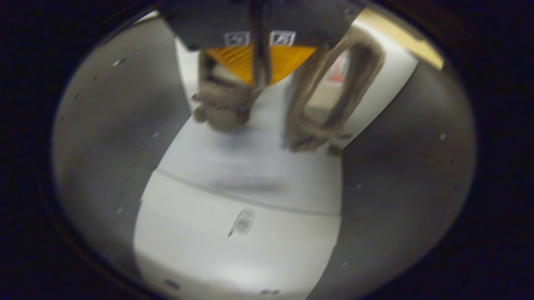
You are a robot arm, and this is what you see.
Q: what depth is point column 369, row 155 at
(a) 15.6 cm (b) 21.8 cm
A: b
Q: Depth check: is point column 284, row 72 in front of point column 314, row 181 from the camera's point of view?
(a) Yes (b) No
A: a
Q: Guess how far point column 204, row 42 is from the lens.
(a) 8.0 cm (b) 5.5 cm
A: b
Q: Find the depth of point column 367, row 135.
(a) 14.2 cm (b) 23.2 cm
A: b
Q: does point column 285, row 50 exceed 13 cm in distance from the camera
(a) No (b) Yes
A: a
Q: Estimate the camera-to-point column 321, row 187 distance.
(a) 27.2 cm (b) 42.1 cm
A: a
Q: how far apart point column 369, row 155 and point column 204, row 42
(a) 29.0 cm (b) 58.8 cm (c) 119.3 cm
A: a
